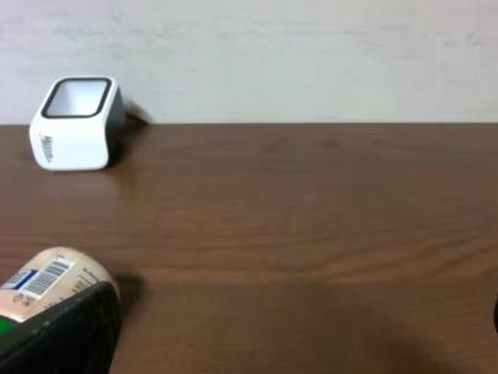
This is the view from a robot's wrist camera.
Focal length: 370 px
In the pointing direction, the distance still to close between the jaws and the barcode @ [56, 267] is 4.6 inches.
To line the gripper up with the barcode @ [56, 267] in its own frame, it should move 6.2 inches left and 3.1 inches down.
